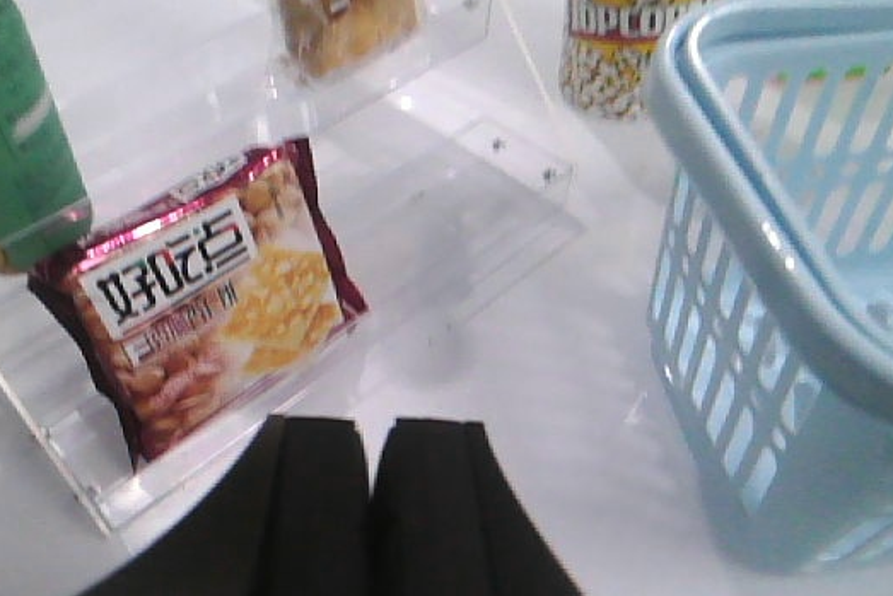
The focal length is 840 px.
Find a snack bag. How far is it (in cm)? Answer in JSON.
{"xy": [200, 296], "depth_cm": 38.7}
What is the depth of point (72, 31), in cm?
71.1
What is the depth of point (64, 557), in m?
0.399
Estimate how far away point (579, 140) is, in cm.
59.5
